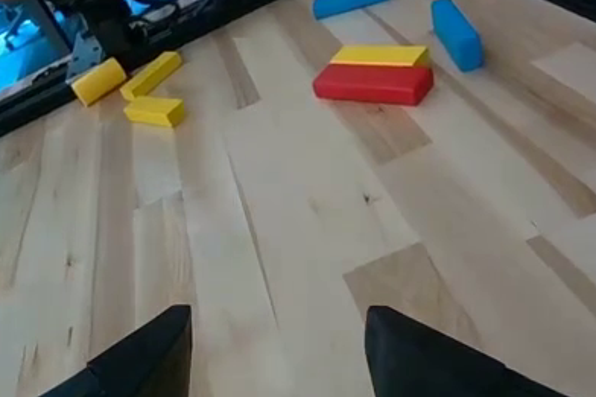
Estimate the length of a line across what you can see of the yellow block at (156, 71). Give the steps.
Actual size ≈ 8.3 cm
Opposite edges: (125, 98), (179, 53)
Size in pixels = √((179 - 125)² + (98 - 53)²) = 70 px
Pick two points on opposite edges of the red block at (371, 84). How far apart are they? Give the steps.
Actual size ≈ 9.2 cm
Opposite edges: (313, 82), (430, 87)
Size in pixels = √((430 - 313)² + (87 - 82)²) = 117 px
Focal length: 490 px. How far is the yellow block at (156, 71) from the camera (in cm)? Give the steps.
Distance = focal length · actual size / size in pixels = 490 · 8.3 / 70 = 58.1 cm
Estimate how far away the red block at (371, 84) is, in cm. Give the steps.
Distance = focal length · actual size / size in pixels = 490 · 9.2 / 117 = 38.5 cm
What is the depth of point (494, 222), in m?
0.259
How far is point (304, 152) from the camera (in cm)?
36.7
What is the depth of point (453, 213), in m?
0.275
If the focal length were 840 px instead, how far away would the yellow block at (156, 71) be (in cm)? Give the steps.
Distance = focal length · actual size / size in pixels = 840 · 8.3 / 70 = 99.6 cm
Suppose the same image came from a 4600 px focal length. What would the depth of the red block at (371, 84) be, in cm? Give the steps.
Distance = focal length · actual size / size in pixels = 4600 · 9.2 / 117 = 361.7 cm
